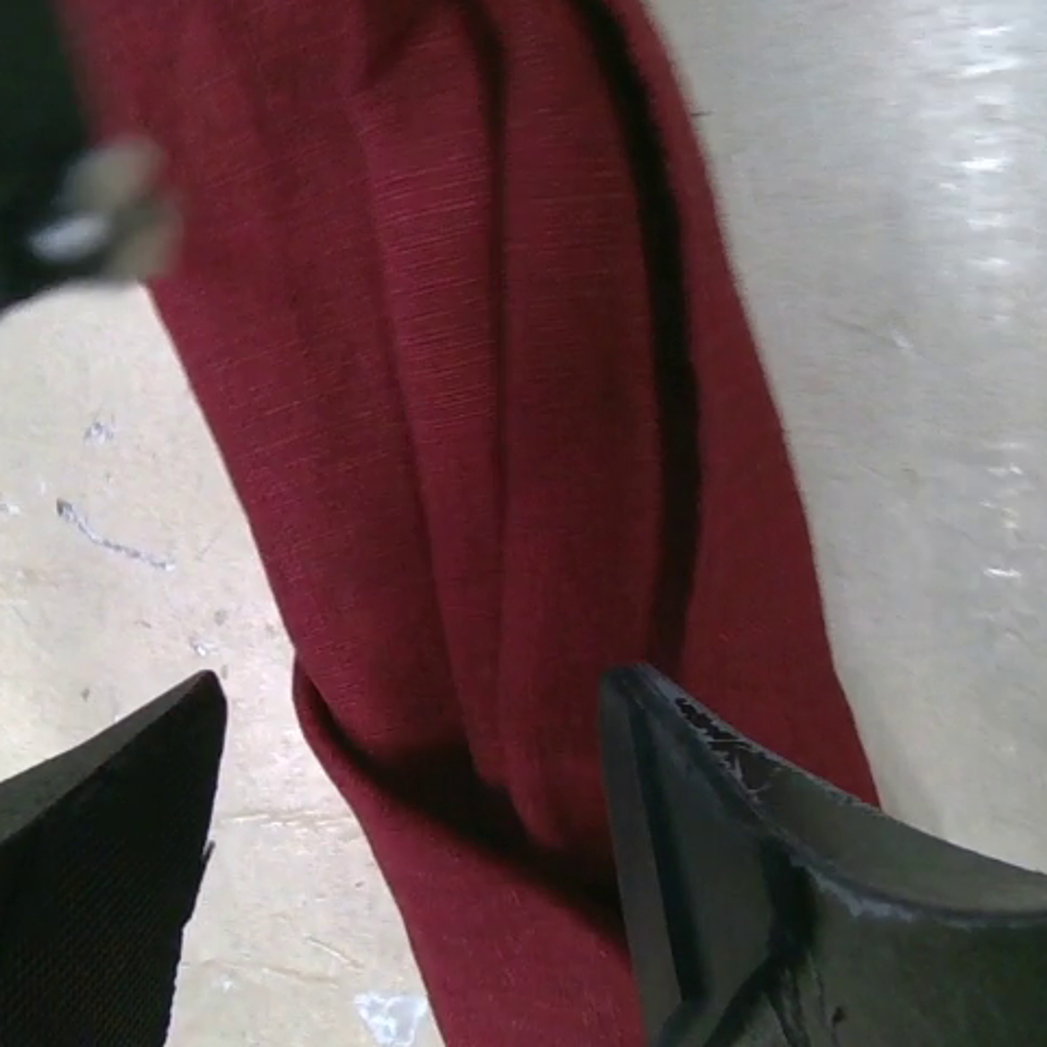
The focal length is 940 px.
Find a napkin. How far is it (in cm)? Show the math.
Position in the image: (476, 395)
Opposite edges: (261, 552), (769, 392)
Span in the image = √((769 - 261)² + (552 - 392)²) = 533 px
Actual span ≈ 10.6 cm
Depth = focal length · actual span / span in the image = 940 · 10.6 / 533 = 18.7 cm
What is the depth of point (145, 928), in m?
0.11
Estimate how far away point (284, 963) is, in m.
0.22
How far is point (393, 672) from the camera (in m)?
0.19
